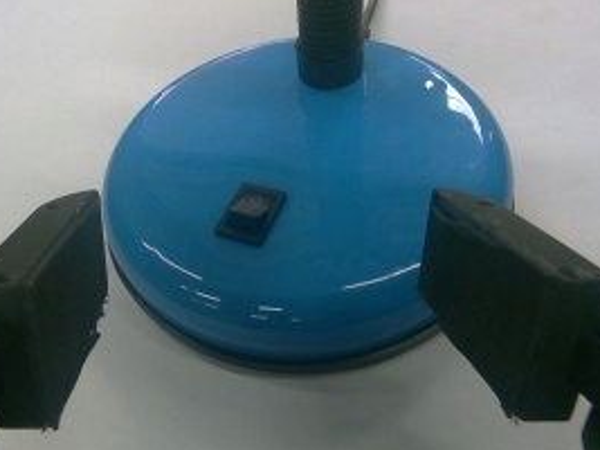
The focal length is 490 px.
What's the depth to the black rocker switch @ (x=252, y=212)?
The depth is 14.5 cm.

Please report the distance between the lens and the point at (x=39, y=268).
Roughly 6.8 cm from the viewpoint.

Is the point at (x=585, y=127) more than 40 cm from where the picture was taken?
no

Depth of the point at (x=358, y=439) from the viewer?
Roughly 13.1 cm.

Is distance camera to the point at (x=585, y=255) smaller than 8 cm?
no

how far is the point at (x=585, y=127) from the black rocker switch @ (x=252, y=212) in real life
Looks like 13.7 cm.

